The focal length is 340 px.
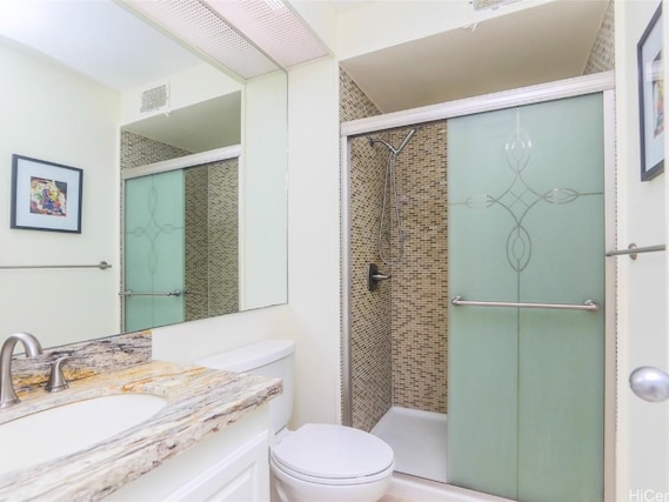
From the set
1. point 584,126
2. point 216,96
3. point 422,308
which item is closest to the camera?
point 584,126

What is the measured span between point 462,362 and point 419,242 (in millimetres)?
1096

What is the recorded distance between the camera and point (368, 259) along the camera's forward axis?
7.11 ft

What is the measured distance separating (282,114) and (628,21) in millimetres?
1569

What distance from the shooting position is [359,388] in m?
2.01

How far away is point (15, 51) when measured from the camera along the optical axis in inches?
39.5

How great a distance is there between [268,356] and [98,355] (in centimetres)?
61

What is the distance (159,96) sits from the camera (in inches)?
54.9

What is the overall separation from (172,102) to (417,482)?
2072 millimetres

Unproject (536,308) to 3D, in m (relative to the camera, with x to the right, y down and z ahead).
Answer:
(0.89, 0.25, 1.45)

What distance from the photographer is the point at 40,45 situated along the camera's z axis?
1048mm

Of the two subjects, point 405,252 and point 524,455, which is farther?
point 405,252

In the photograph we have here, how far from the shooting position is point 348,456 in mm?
1277

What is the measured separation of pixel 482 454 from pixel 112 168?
6.38 ft

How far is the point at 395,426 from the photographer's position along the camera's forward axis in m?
2.36

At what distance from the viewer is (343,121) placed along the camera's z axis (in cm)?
189

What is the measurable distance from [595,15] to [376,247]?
1598 mm

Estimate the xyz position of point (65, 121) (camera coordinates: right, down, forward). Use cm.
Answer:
(-84, -40, 110)

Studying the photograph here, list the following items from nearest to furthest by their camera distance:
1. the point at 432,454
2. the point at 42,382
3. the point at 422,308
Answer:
the point at 42,382, the point at 432,454, the point at 422,308

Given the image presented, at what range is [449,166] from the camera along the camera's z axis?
1.63 m

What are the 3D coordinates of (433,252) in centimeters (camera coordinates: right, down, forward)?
(73, 1, 247)

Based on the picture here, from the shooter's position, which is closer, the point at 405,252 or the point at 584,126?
the point at 584,126

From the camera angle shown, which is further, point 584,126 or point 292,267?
point 292,267
